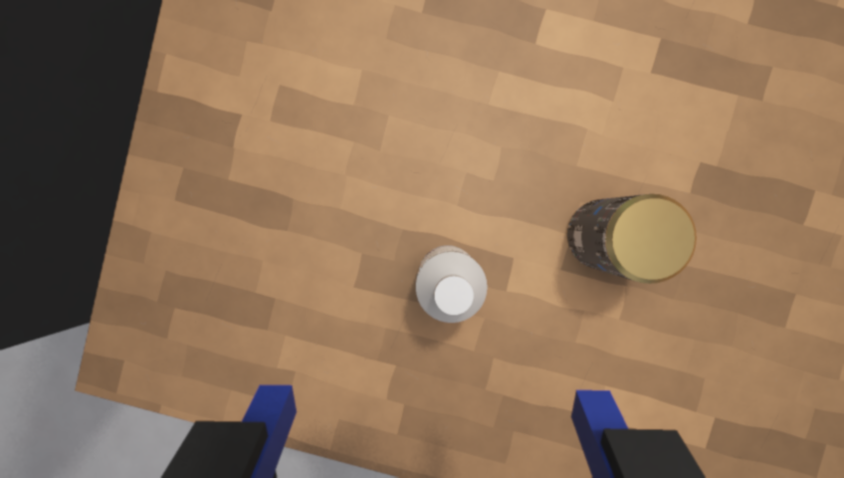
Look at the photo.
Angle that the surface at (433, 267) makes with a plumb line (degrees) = 35
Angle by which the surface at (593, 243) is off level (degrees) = 90
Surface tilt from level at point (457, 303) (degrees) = 0
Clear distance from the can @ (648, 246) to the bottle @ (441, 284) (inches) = 4.0
